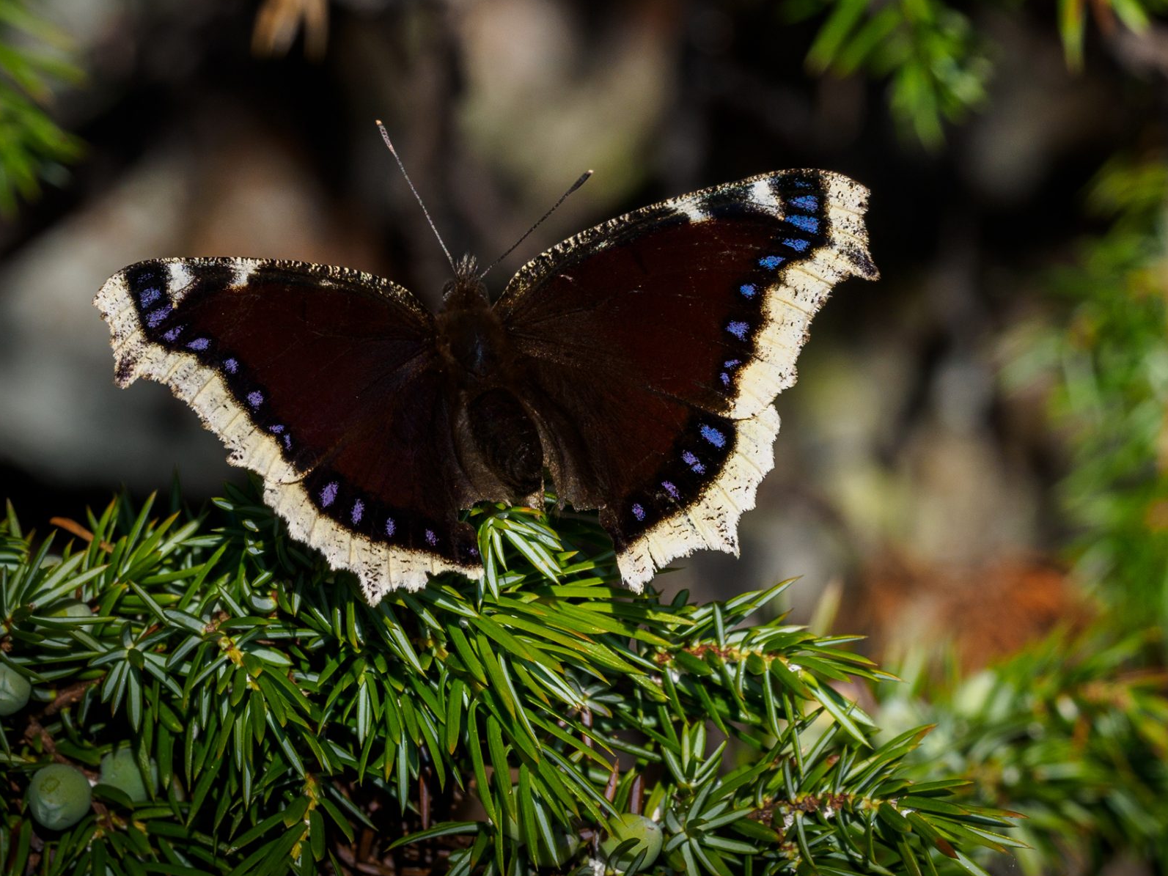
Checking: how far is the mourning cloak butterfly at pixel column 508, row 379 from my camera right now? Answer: 12.4 cm
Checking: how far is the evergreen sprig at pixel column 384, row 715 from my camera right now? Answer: 10.8 cm
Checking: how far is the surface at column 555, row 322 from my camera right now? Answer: 12.6 cm
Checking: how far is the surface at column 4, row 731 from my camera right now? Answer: 10.9 cm
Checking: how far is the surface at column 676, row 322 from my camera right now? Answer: 12.3 cm
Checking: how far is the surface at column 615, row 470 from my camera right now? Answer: 11.8 cm
